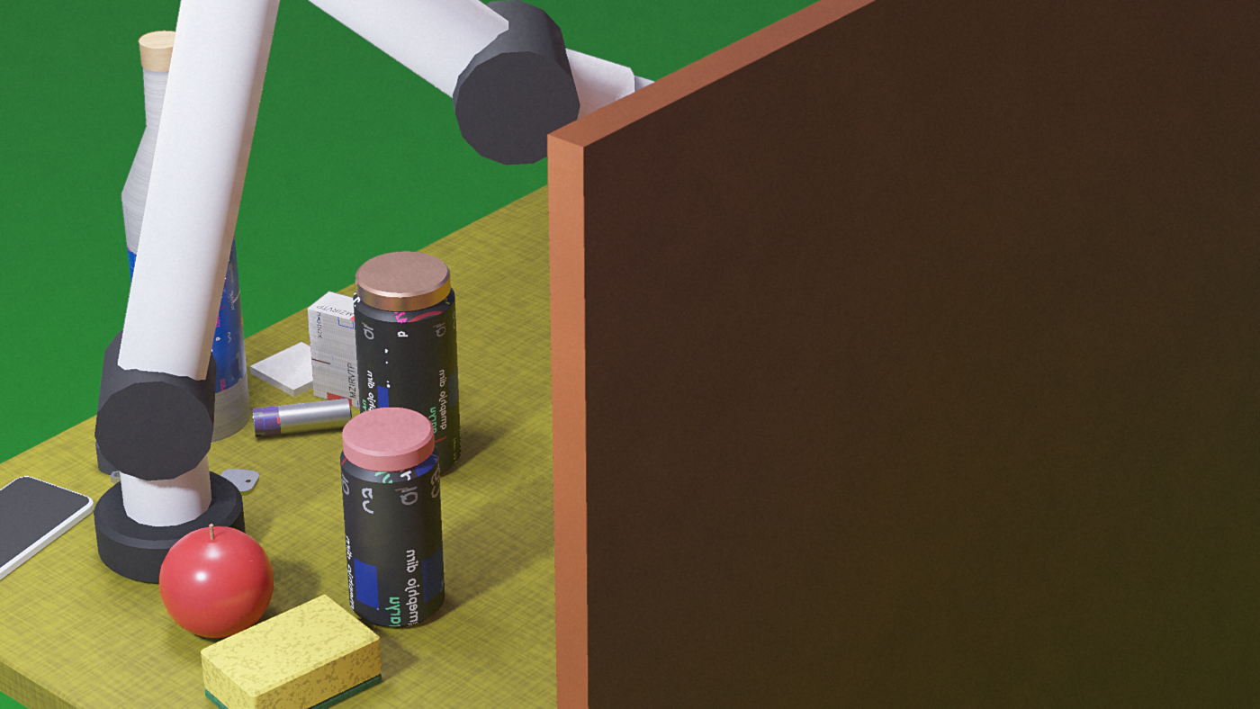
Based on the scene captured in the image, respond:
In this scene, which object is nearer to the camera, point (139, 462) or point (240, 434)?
point (139, 462)

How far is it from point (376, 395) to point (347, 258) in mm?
1765

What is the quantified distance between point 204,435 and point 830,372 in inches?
20.10

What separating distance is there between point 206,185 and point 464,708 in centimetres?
36.1

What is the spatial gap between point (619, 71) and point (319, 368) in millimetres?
426

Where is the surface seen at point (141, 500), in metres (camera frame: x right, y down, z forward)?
(-0.324, 0.097, 1.670)

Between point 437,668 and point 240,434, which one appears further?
point 240,434

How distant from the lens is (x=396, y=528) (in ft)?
5.225

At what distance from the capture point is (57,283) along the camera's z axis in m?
3.433

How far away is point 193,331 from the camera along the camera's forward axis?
5.287 ft

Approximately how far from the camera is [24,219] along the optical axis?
3600 millimetres

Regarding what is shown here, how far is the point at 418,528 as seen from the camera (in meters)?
1.599

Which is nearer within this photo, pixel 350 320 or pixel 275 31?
pixel 350 320

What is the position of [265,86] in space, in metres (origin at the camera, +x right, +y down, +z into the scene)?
(-0.580, -0.426, 4.007)

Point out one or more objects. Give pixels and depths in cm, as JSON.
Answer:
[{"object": "battery", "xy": [301, 417], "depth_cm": 183.5}, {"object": "jar", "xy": [392, 517], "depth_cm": 158.8}]

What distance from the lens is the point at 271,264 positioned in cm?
348.4

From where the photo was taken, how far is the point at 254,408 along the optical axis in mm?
1877

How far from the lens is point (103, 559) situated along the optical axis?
169.1cm
